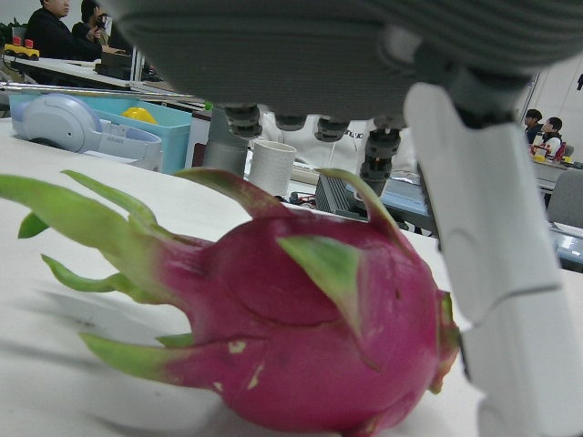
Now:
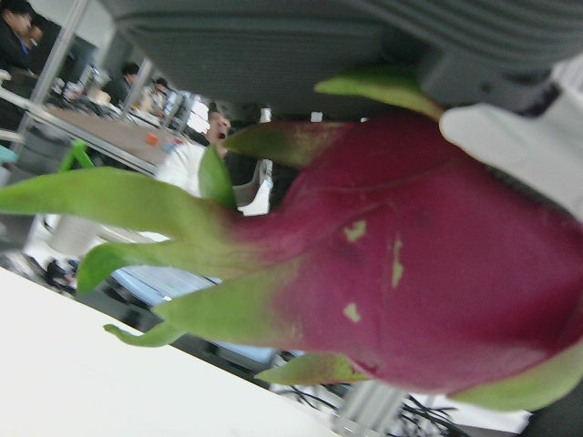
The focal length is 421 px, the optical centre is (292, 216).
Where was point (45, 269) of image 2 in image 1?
hidden
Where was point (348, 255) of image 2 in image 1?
moved
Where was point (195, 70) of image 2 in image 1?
on the gripper
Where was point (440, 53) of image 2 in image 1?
on the gripper
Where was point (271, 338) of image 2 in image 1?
moved
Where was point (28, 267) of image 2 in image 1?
hidden
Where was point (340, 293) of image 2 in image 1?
moved
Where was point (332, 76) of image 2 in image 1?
moved
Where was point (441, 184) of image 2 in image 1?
moved
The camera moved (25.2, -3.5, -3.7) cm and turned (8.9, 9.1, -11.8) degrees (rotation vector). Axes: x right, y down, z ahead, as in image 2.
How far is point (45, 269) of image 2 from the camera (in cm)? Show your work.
In image 1: hidden, so can't triangulate
Estimated depth ≈ 69.7 cm
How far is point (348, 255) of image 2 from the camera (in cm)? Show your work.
In image 1: it moved, so can't triangulate
Estimated depth ≈ 9.6 cm
